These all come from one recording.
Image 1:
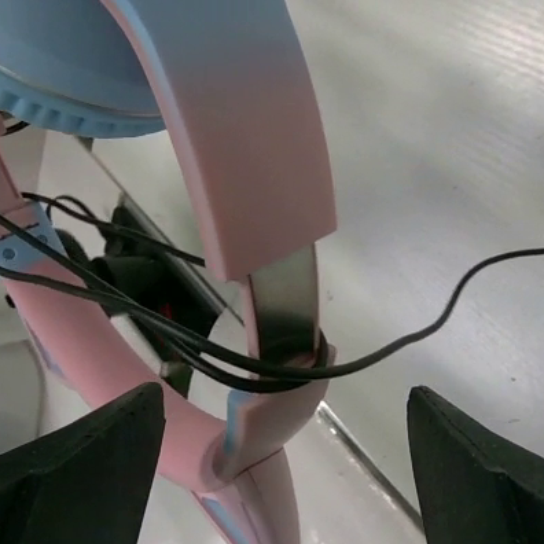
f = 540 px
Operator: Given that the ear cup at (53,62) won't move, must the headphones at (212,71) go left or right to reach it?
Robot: left
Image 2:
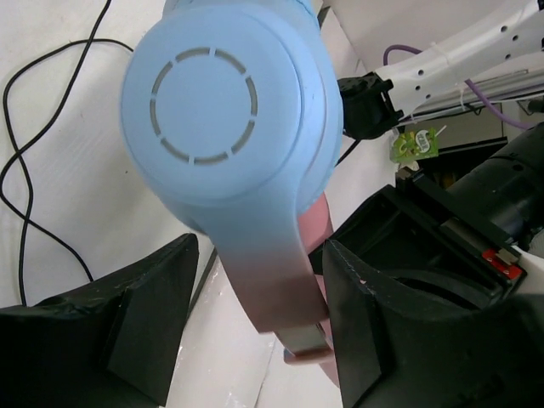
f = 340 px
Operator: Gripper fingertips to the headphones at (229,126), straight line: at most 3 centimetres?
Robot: no
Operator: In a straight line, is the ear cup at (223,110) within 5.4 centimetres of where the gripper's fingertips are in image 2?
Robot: no
